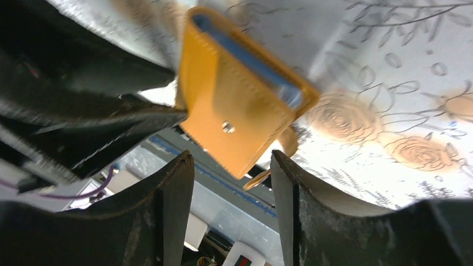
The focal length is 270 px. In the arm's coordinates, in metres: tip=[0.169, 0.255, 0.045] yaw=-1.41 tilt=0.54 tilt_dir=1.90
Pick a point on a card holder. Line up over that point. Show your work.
Card holder: pixel (244, 96)
Spot straight below the gripper: (242, 139)
Offset right in the image ≈ -0.002 m
Offset up in the image ≈ 0.033 m
Image right, in the arm's axes = (cos(yaw), sin(yaw)) = (cos(-1.41), sin(-1.41)) = (0.160, -0.987)
Image up, in the arm's axes = (-sin(yaw), cos(yaw)) = (0.987, 0.160)
Move = offset right · image right + offset up · image up = -0.002 · (0.160, -0.987) + 0.033 · (0.987, 0.160) = (0.032, 0.007) m
Goal = tip + move = (0.169, 0.255) + (0.032, 0.007) = (0.201, 0.262) m
Length of the move = √(0.032² + 0.007²) = 0.033 m
Lined up before moving (within 0.02 m)? 0.033 ≥ 0.02, so no
